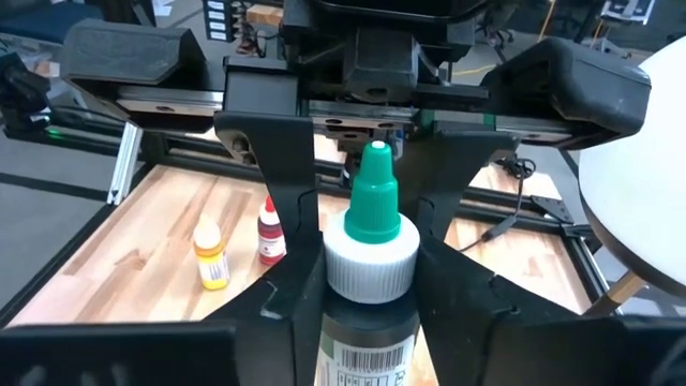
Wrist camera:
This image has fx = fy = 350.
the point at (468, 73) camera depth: 347.6 centimetres
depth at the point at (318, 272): 8.5 centimetres
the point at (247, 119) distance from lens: 10.2 centimetres
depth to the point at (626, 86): 11.0 centimetres
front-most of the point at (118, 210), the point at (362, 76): the point at (362, 76)
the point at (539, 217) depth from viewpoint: 61.1 centimetres
